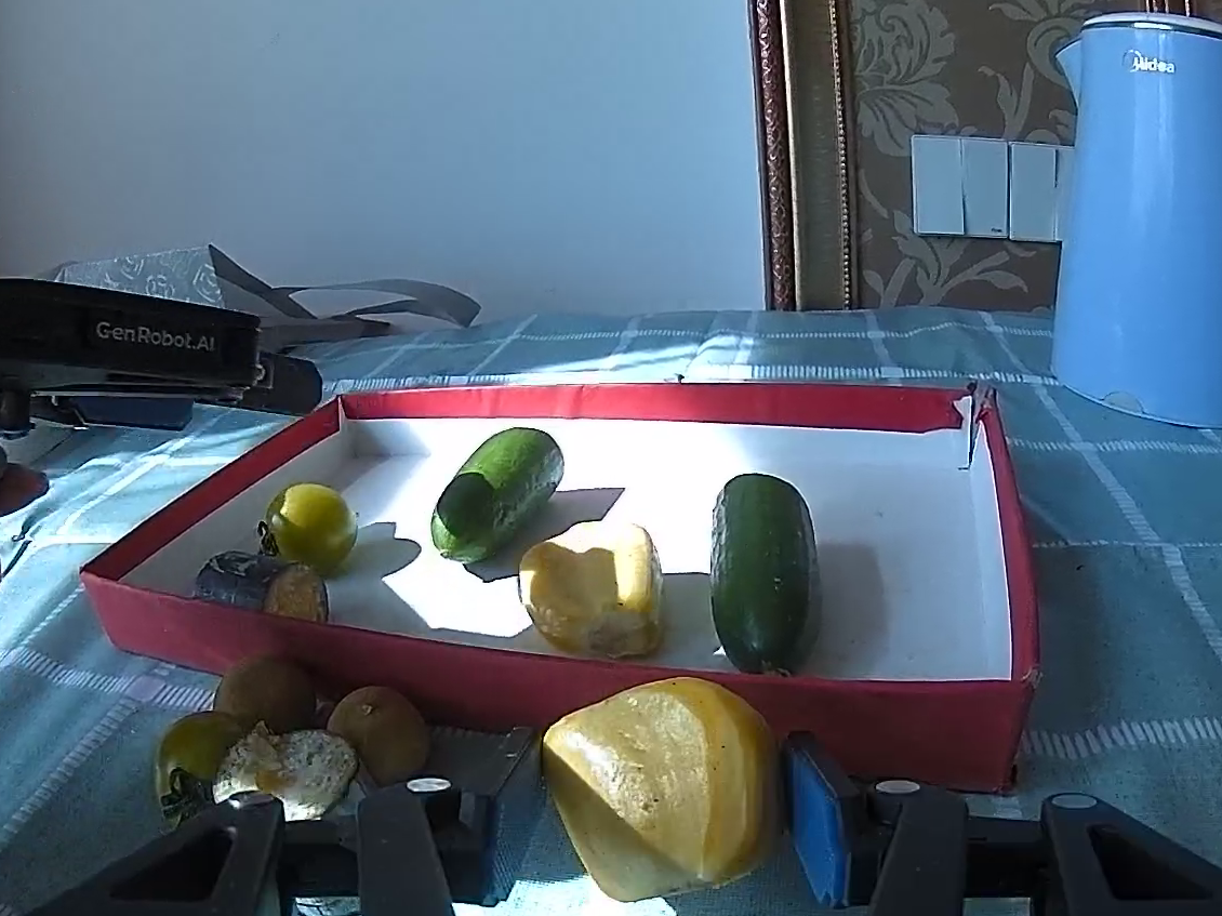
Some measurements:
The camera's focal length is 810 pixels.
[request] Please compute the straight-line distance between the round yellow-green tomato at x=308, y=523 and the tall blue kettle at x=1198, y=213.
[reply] ~45.0 cm
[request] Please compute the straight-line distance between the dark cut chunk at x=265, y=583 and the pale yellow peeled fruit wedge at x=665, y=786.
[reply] ~16.0 cm
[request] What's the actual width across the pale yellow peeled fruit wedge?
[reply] ~3.7 cm
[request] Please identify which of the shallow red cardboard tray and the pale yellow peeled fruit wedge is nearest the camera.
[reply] The pale yellow peeled fruit wedge
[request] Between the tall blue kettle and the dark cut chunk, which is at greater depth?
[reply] The tall blue kettle
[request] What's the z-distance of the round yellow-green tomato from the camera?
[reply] ~26.4 cm
